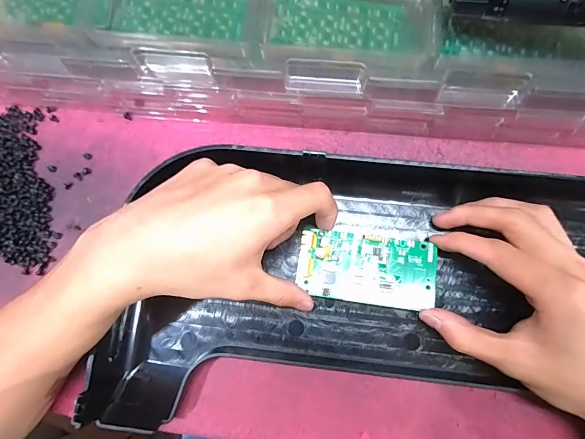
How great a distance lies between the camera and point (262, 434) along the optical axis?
0.253 meters

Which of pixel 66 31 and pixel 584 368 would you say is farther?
pixel 66 31

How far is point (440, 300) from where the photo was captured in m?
0.258

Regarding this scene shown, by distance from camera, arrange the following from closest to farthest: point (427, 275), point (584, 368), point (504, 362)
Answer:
point (584, 368) → point (504, 362) → point (427, 275)

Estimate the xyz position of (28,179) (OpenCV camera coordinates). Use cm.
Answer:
(-20.7, -3.1, 29.0)

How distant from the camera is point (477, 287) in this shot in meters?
0.259

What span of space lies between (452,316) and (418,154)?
0.412 feet

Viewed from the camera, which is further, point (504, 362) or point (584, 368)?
point (504, 362)

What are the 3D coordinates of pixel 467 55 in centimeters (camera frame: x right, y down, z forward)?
(12.3, -11.4, 25.3)

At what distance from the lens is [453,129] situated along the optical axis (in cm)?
28.0

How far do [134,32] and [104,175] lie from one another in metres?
0.110

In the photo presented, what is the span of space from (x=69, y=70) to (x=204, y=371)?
9.00 inches

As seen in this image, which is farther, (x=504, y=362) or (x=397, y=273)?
(x=397, y=273)

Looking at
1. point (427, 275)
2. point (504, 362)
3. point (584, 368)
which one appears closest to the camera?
point (584, 368)

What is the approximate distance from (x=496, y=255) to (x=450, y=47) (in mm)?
148

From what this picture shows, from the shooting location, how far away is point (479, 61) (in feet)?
0.825

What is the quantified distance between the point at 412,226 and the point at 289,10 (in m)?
0.181

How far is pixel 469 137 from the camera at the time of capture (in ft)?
0.929

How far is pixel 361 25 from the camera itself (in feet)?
0.877

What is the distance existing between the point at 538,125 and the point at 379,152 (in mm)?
116

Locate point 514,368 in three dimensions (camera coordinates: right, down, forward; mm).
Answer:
(130, 87, 212)

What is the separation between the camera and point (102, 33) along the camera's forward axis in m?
0.260

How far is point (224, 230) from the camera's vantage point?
196 mm
